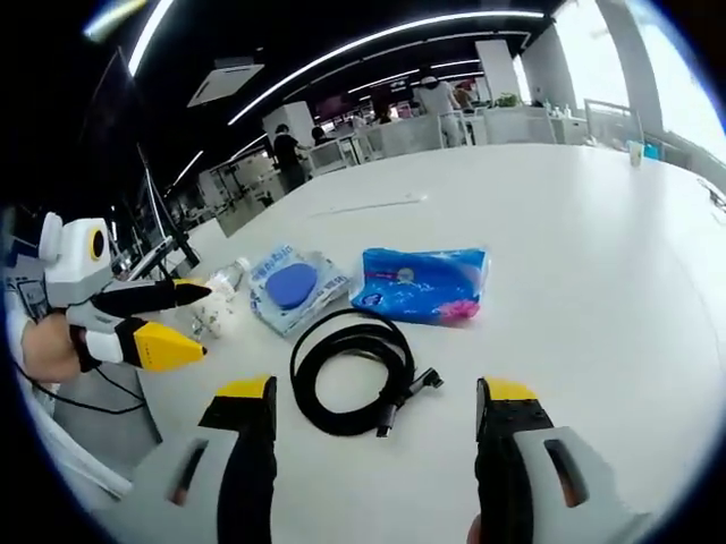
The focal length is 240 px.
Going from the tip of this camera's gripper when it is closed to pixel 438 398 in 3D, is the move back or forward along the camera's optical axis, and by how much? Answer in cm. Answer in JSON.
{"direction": "forward", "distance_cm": 2.5}

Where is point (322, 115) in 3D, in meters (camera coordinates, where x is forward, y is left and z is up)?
(3.081, 0.811, 2.535)

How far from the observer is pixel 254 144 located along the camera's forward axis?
4.19 m

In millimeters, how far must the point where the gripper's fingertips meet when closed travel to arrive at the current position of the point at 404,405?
50

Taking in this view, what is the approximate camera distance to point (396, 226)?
394 mm

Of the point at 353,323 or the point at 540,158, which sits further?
the point at 540,158

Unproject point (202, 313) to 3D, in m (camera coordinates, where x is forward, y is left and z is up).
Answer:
(0.262, 0.234, -0.051)

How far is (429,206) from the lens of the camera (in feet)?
1.39

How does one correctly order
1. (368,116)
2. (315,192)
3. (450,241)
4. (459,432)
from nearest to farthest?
1. (459,432)
2. (450,241)
3. (315,192)
4. (368,116)

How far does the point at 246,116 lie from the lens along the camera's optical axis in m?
3.78

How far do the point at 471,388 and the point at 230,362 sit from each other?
268mm

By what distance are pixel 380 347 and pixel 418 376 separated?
0.04 m

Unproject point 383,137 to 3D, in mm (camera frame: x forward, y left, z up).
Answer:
(1449, -67, 952)

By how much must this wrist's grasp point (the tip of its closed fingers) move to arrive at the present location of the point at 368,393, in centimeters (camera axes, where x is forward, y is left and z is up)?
(4.6, 1.6, -3.8)

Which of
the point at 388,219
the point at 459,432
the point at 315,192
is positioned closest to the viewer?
the point at 459,432

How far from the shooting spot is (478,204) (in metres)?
0.37

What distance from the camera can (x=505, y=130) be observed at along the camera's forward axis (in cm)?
107.9

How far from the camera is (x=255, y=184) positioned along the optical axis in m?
4.17

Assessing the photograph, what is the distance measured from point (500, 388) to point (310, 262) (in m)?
0.32

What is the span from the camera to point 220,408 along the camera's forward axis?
66 millimetres

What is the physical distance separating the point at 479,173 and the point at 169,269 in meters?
2.08

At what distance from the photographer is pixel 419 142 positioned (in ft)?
4.46

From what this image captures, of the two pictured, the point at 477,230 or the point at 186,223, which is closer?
the point at 477,230

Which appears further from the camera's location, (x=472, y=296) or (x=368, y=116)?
(x=368, y=116)

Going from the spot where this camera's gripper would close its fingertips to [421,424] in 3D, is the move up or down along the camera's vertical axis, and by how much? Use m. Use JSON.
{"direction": "down", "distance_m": 0.048}

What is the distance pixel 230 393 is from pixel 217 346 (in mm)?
270

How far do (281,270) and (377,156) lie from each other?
244.6 centimetres
